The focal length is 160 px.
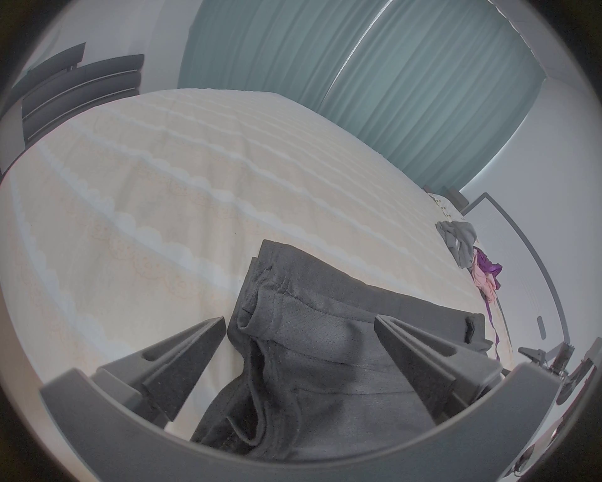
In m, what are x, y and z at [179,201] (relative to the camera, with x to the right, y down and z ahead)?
(-0.109, -0.036, 0.124)

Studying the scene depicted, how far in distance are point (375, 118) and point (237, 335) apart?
1.68m

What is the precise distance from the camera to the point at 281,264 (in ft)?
0.39

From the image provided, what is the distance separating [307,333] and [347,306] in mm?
47

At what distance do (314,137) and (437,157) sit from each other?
159.0cm

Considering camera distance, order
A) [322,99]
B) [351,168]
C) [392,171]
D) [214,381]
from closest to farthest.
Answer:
[214,381] < [351,168] < [392,171] < [322,99]

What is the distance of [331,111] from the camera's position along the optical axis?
1.17 metres

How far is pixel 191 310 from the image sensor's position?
87 mm

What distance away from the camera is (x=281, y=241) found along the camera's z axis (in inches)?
5.99

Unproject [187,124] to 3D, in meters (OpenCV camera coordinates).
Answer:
(-0.189, -0.195, 0.202)

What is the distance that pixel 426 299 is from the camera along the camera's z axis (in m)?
0.21

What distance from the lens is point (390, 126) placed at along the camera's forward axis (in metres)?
1.14

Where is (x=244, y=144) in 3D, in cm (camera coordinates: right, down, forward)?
(-9.1, -15.6, 23.1)

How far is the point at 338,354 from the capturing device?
95mm

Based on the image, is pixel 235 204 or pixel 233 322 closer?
pixel 233 322

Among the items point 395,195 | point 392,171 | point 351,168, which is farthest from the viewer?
point 392,171

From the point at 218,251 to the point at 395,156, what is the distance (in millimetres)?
1741

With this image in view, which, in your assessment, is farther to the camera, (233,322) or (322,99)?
(322,99)

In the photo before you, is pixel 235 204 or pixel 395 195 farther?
pixel 395 195

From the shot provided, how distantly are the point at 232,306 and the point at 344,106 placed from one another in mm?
1626

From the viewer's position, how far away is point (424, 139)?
1.11m

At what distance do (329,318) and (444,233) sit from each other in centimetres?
70.4

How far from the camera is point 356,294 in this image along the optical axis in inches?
5.39
